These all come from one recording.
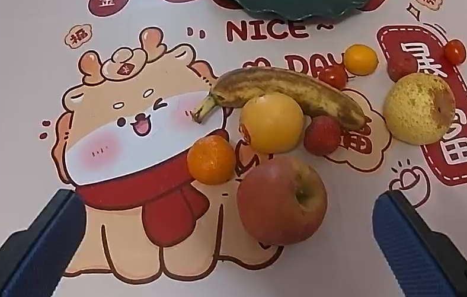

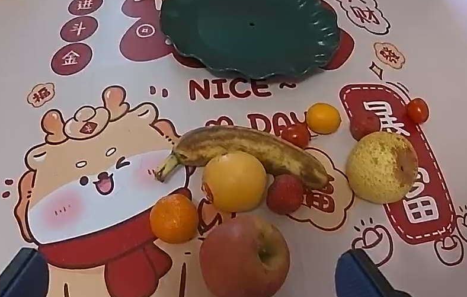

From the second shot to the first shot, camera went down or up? down
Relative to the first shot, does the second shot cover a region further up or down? up
